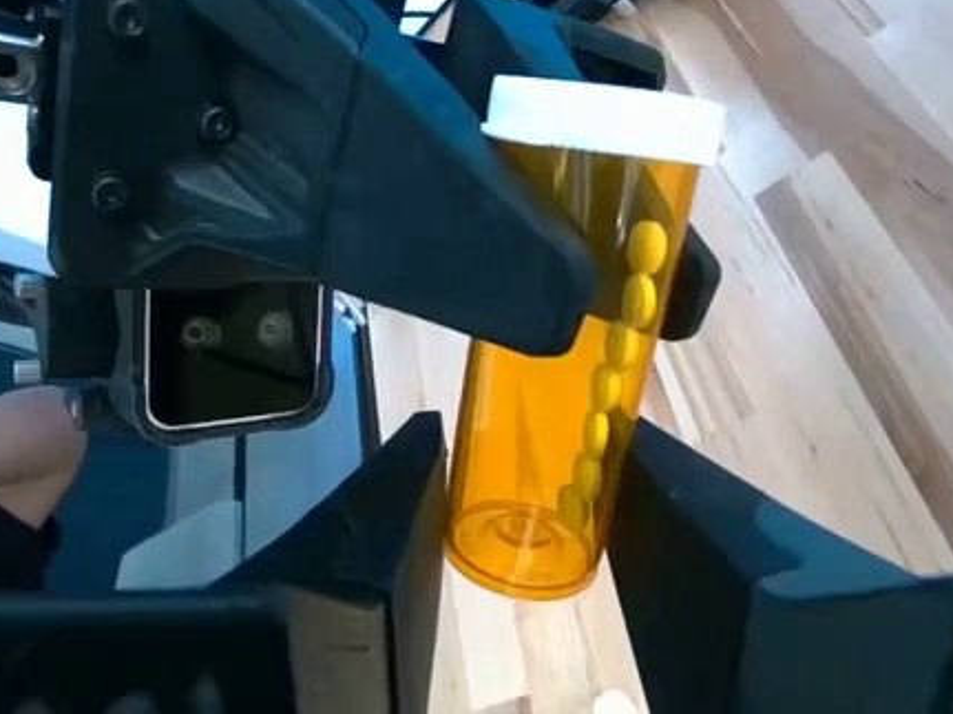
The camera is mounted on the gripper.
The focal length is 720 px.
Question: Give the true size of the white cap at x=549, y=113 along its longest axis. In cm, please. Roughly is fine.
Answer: 3 cm

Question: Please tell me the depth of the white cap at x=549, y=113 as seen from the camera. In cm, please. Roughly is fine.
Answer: 8 cm

